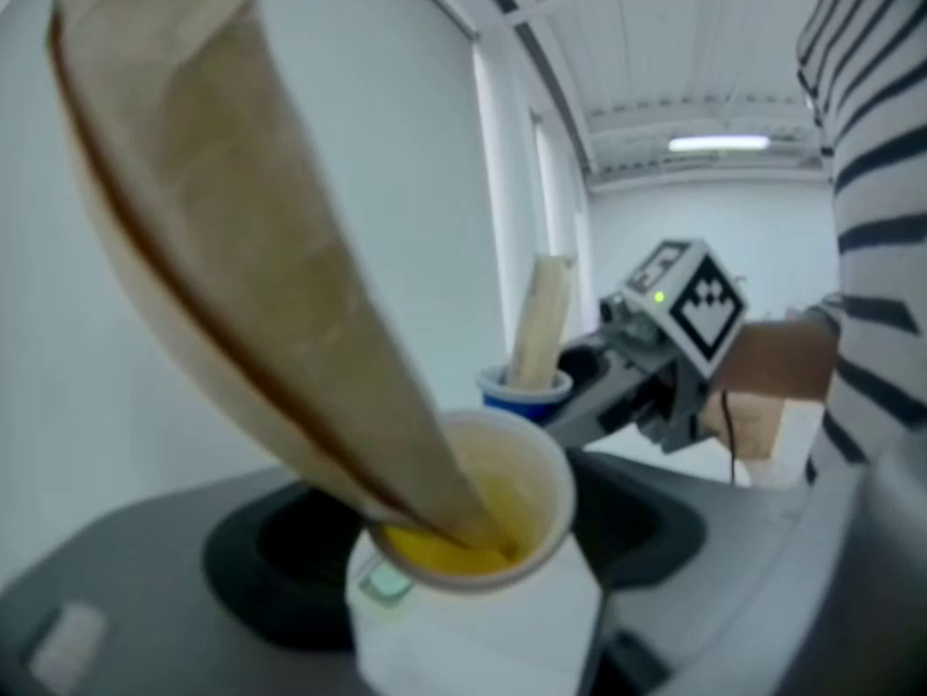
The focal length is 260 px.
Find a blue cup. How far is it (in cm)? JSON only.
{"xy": [533, 404], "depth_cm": 17.1}
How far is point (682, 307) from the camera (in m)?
0.134
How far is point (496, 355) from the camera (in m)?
1.082
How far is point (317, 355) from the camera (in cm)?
3.8
